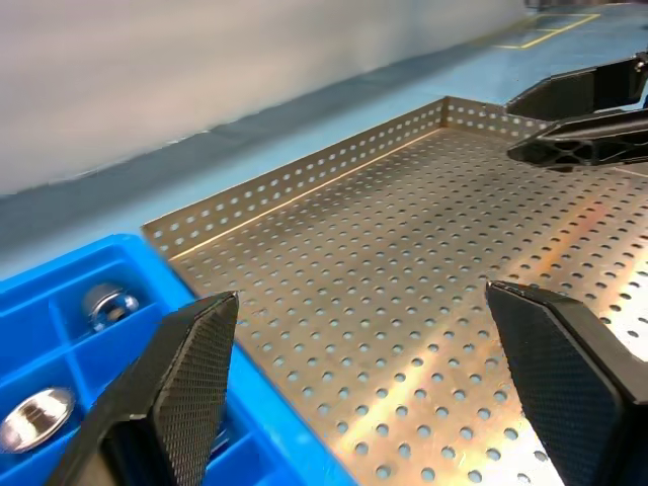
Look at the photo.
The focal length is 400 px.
Out of the surface at (461, 142) and the surface at (308, 388), which is closer in?
Options: the surface at (308, 388) | the surface at (461, 142)
Answer: the surface at (308, 388)
Identify the one closer to the camera: the surface at (468, 436) or the surface at (88, 335).
Options: the surface at (468, 436) | the surface at (88, 335)
Answer: the surface at (468, 436)
What's the camera depth reading for the surface at (271, 150)?
Options: 1033 mm | 2134 mm | 4406 mm | 500 mm
Answer: 500 mm
The surface at (87, 320) or the surface at (330, 468): which one is farther away from the camera?
Options: the surface at (330, 468) | the surface at (87, 320)
Answer: the surface at (87, 320)
